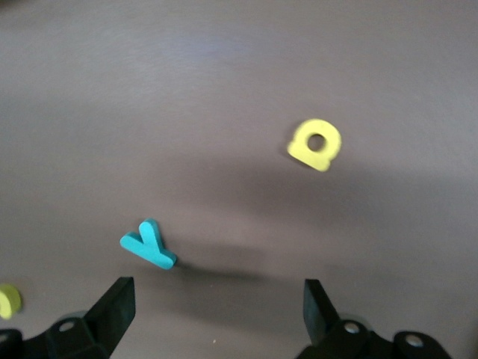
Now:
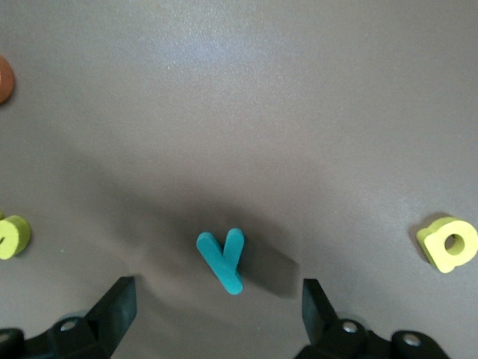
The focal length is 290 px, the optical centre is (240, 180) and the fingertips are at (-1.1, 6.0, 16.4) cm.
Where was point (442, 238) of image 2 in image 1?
[303, 143]
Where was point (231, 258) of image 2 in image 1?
[149, 241]
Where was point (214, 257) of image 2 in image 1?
[137, 247]
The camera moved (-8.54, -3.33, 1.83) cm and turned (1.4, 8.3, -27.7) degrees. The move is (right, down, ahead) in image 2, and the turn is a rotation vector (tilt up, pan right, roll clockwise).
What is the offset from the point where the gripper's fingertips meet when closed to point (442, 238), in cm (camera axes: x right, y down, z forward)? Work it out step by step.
In image 1: (303, 143)
Lens distortion: small
Corrected for the turn = (303, 143) rotated by (-1.4, -8.3, 27.7) degrees = (270, 174)
Disparity in x = 270 − 442 = -172 px
Pixels from centre = 270 − 240 = 30 px
Depth = (focal length × move right − pixels from centre × move ahead) / disparity = (290 × (-8.54) − 30 × 1.83) / (-172) = (-2476.6 − 54.9) / (-172) = -2531.5 / (-172) = 14.7 cm
Right of the camera ≈ 10.4 cm
Down from the camera ≈ 3.0 cm
From the fingertips = (right, down, depth) − fingertips = (10.4, 3.0, 14.7) − (-1.1, 6.0, 16.4) = (11.5, -3.0, -1.7) cm
Is that point where the fingertips would close? no
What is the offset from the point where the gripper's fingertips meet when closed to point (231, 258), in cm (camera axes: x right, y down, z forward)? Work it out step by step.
In image 1: (149, 241)
Lens distortion: small
Corrected for the turn = (149, 241) rotated by (-1.4, -8.3, 27.7) degrees = (80, 189)
Disparity in x = 80 − 231 = -151 px
Pixels from centre = 80 − 240 = -160 px
Depth = (focal length × move right − pixels from centre × move ahead) / disparity = (290 × (-8.54) − (-160) × 1.83) / (-151) = (-2476.6 − (-292.8)) / (-151) = -2183.8 / (-151) = 14.5 cm
Right of the camera = (x − centre x) × depth / focal length = (231 − 240) × 14.5 / 290 = -0.5 cm
Down from the camera = (y − centre y) × depth / focal length = (258 − 180) × 14.5 / 290 = 3.9 cm
From the fingertips = (right, down, depth) − fingertips = (-0.5, 3.9, 14.5) − (-1.1, 6.0, 16.4) = (0.6, -2.1, -1.9) cm
Is that point where the fingertips would close? no
